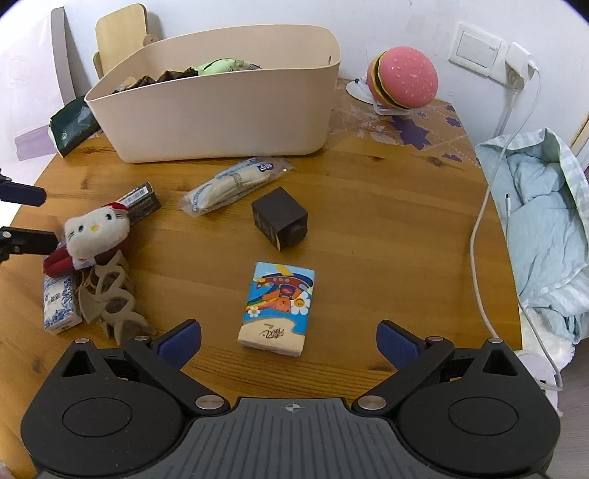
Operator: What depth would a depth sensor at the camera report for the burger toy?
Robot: 26.5 centimeters
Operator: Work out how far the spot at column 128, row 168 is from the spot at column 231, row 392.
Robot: 30.0 centimeters
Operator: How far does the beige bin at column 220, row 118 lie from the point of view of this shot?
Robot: 23.6 centimeters
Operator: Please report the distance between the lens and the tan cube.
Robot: not in frame
